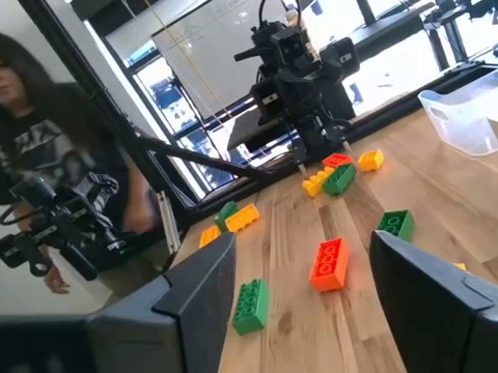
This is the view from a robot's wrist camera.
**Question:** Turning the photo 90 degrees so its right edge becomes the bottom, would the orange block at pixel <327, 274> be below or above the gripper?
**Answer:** below

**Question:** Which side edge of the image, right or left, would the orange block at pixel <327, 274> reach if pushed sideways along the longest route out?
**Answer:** left

